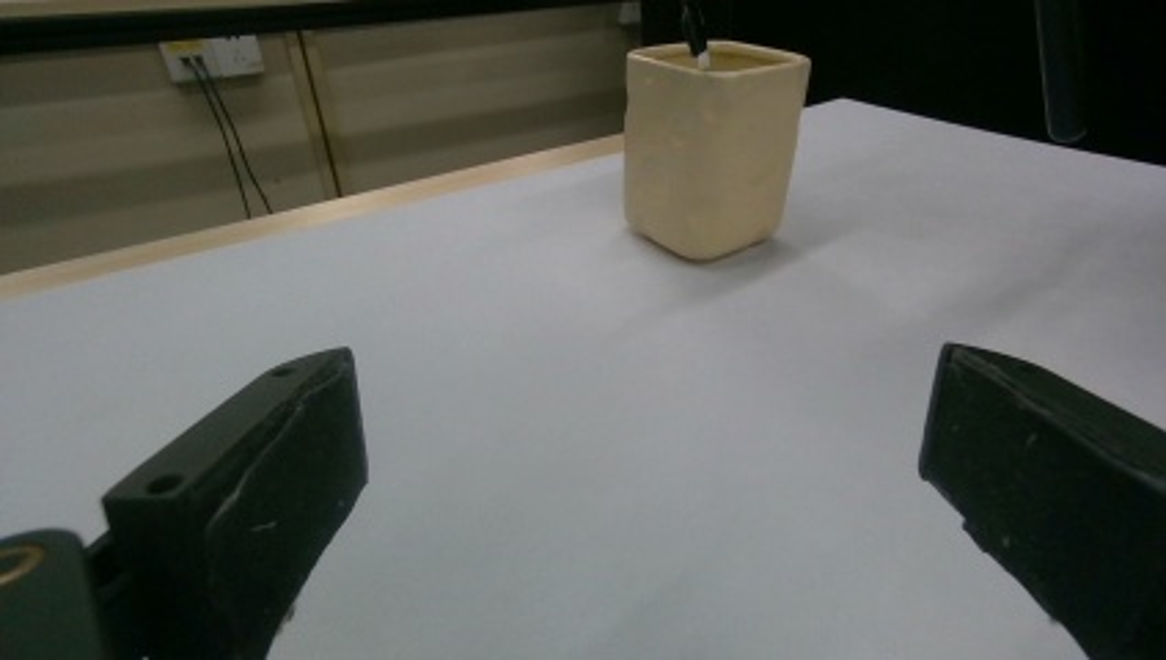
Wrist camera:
width of the cream square cup seen at x=713, y=116 in mm?
Answer: 98 millimetres
